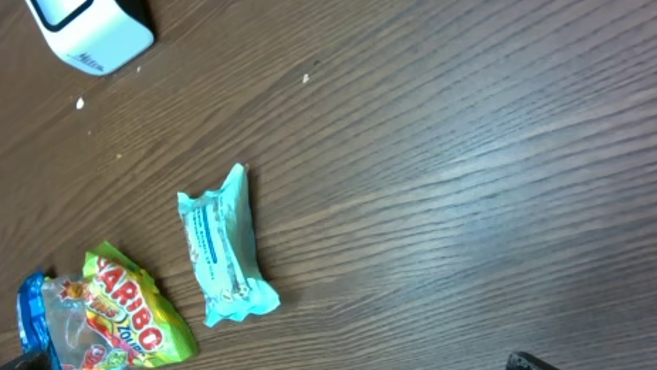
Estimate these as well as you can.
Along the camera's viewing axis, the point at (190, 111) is 42.2 cm out.
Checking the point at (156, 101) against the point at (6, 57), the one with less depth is the point at (156, 101).
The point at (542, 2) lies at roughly 31.9 cm from the camera.
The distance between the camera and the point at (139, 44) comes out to 43.6 cm.
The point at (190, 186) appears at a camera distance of 41.7 cm.
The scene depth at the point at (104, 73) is 45.6 cm.
